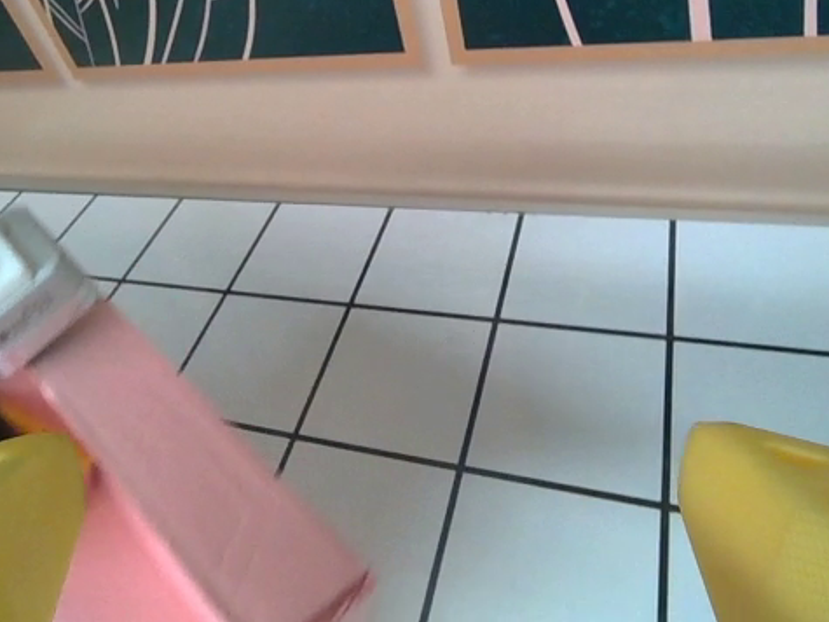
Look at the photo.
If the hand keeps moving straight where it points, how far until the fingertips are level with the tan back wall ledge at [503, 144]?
16 inches

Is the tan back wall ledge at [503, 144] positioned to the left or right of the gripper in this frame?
right

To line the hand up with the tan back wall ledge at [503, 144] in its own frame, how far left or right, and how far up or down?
4 inches to the right, 4 inches down

